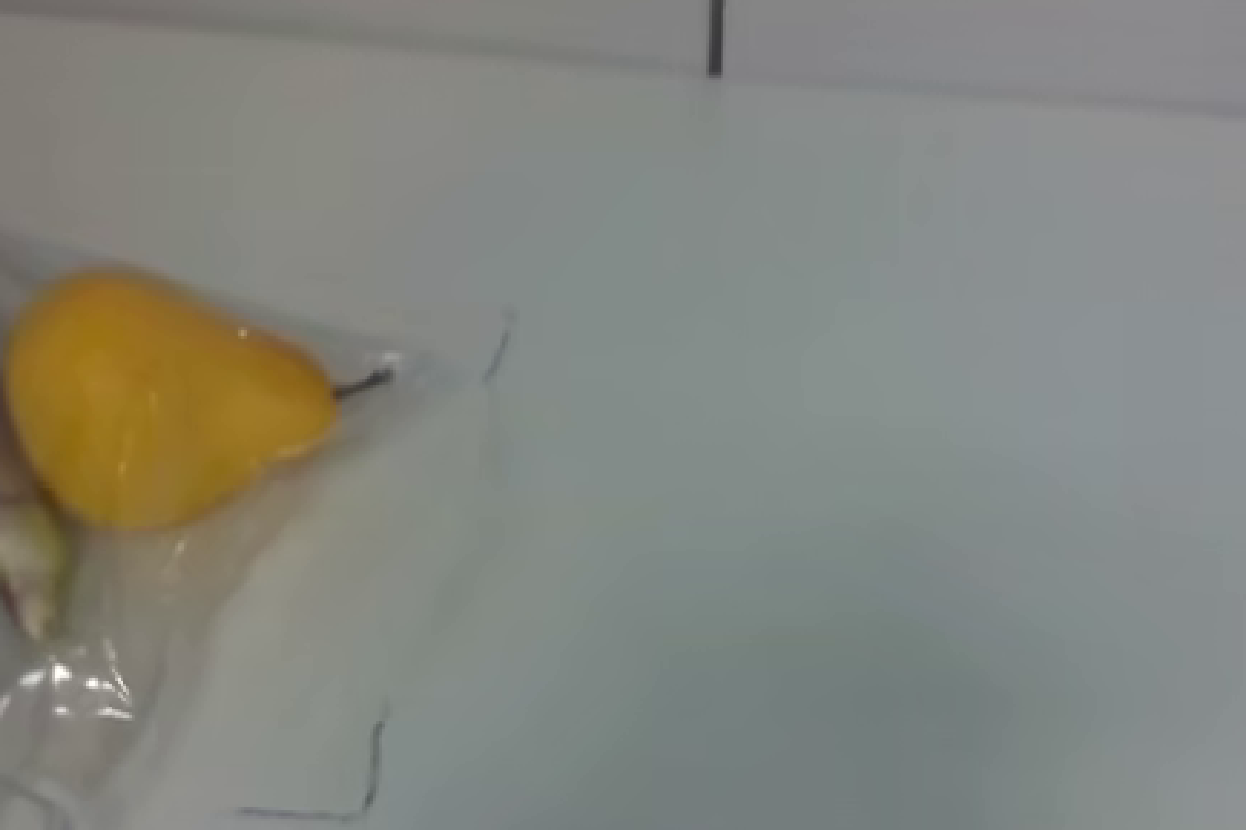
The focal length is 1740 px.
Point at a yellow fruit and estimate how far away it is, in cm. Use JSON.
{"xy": [150, 400], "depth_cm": 51.2}
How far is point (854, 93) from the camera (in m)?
0.686
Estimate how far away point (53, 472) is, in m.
0.522
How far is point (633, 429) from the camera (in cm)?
56.1
